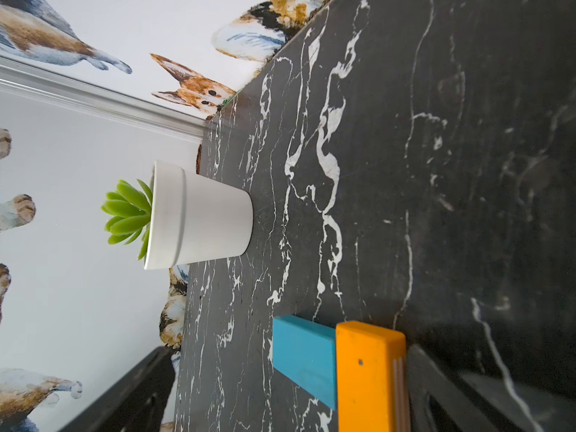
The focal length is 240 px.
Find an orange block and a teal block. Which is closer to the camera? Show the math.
Orange block: at (372, 348), depth ≈ 8.9 cm
Teal block: at (302, 339), depth ≈ 12.5 cm
Compare the depths: 8.9 < 12.5
Answer: orange block
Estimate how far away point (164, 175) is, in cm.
17.7
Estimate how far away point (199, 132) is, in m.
0.492
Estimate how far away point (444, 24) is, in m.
0.094
